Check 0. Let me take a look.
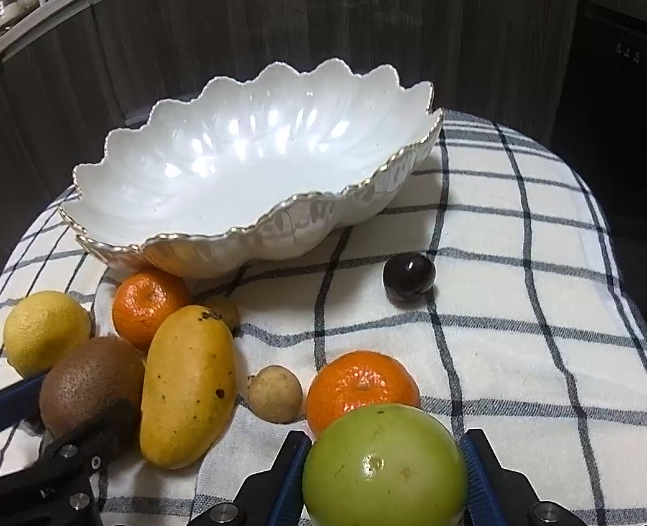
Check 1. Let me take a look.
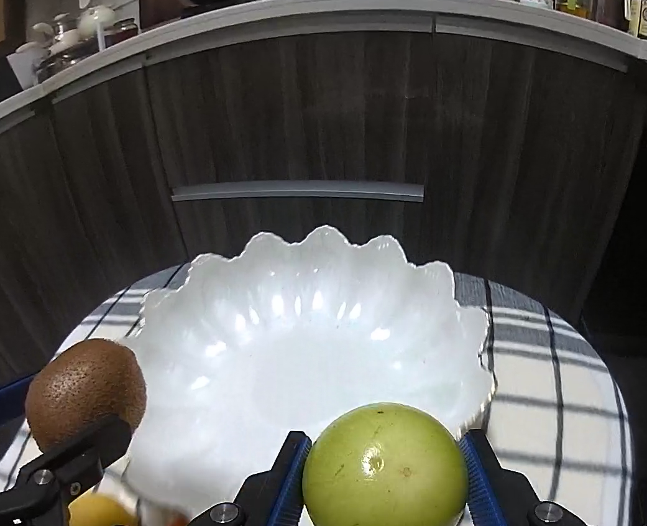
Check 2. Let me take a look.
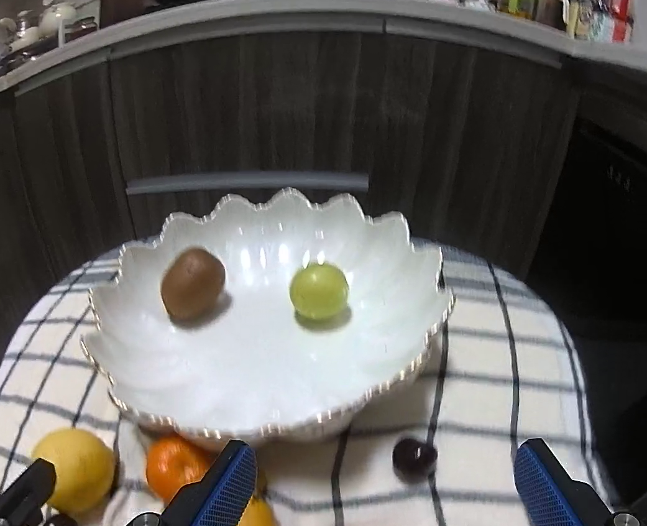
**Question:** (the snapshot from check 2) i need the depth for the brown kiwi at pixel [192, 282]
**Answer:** 314 millimetres

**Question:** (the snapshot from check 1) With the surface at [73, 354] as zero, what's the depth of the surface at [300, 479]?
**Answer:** -60 millimetres

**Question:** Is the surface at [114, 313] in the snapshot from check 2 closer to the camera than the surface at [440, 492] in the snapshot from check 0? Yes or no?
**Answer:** No

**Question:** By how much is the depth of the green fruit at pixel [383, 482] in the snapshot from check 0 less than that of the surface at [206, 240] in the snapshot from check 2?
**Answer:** 310 millimetres

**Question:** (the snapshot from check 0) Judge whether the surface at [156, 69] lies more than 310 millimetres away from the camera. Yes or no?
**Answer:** Yes

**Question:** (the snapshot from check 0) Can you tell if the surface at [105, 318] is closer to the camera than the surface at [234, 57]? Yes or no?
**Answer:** Yes

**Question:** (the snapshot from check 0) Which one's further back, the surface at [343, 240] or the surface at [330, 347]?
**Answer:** The surface at [343, 240]

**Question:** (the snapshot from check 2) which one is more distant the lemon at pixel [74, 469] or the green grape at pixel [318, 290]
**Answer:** The green grape

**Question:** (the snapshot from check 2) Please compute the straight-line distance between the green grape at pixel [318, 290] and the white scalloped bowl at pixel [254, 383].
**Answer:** 91 millimetres

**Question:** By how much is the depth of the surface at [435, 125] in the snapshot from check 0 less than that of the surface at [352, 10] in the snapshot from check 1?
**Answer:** 352 millimetres

